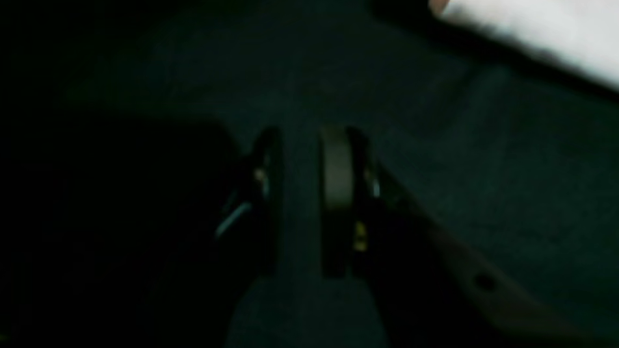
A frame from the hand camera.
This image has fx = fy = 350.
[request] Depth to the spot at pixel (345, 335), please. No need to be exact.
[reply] It's 16 centimetres away.
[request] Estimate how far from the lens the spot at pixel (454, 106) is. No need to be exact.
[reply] About 16 centimetres.
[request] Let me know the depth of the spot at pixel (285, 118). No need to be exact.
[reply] Around 16 centimetres.
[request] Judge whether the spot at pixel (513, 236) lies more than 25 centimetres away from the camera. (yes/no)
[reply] no
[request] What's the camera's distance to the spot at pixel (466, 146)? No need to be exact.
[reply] Looks like 16 centimetres.
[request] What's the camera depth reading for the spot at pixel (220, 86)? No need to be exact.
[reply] Around 16 centimetres.
